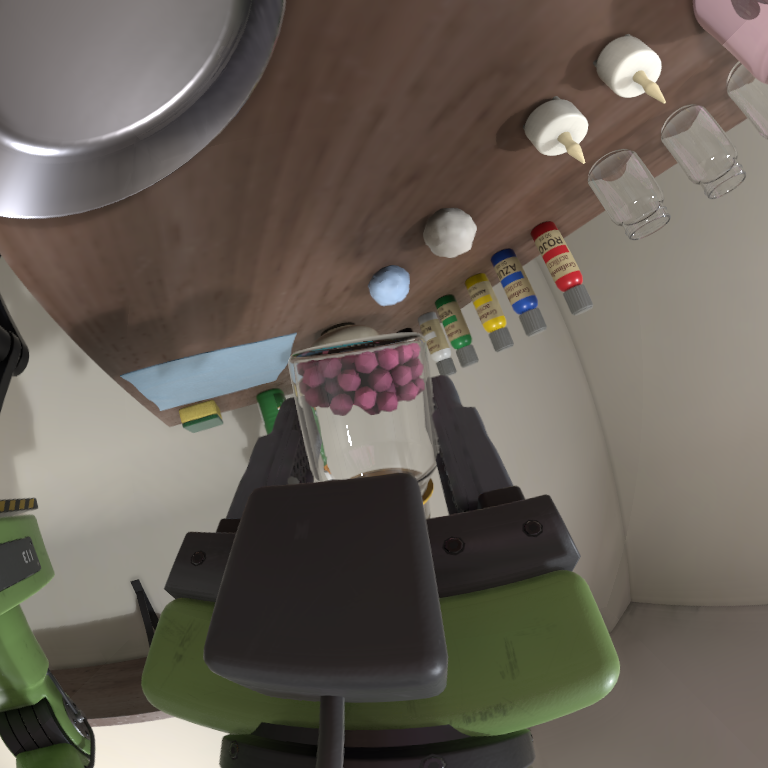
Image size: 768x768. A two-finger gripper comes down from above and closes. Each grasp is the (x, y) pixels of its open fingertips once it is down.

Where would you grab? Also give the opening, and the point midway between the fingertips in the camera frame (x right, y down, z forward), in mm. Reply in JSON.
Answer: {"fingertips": [[595, 97], [658, 33]], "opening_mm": 58, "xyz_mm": [120, -157, 73]}

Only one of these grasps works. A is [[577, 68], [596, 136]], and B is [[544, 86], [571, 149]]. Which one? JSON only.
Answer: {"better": "B", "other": "slips"}

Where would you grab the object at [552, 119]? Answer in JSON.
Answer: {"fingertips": [[517, 152], [591, 99]]}

